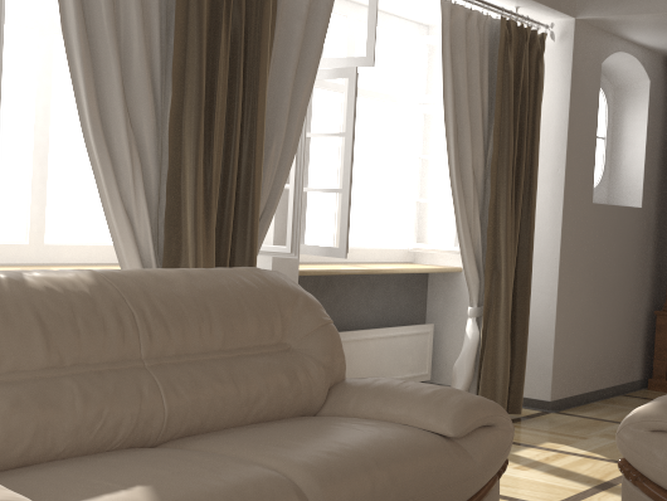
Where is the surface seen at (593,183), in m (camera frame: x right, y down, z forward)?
(1.59, -0.41, 6.76)

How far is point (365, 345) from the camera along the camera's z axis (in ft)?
20.7

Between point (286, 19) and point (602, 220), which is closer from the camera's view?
point (286, 19)

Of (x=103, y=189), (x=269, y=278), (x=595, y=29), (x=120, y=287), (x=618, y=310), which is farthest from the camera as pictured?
(x=618, y=310)

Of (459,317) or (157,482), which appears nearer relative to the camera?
(157,482)

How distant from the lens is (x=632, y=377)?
7.48 meters

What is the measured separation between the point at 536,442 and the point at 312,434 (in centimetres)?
272

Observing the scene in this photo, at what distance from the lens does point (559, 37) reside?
646 centimetres

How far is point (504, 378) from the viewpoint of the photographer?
6018 millimetres

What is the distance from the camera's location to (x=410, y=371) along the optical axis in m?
6.71

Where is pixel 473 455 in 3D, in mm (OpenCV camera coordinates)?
(425, 619, 3351)

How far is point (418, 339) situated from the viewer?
6756mm

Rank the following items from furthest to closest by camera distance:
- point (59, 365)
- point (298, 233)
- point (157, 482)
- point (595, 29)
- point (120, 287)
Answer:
point (595, 29) > point (298, 233) > point (120, 287) > point (59, 365) > point (157, 482)

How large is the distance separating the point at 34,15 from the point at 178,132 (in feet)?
3.36

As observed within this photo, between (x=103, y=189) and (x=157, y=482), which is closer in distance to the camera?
(x=157, y=482)

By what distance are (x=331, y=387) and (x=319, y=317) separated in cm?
23

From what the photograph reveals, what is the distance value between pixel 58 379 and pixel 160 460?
0.34m

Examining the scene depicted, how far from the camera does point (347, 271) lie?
5.91 m

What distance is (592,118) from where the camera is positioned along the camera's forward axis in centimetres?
668

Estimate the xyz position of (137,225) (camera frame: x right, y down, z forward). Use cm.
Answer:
(-70, -9, 408)

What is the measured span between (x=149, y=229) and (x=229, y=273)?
2.01ft

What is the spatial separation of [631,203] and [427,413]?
4.50 meters

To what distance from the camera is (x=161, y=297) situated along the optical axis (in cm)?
323
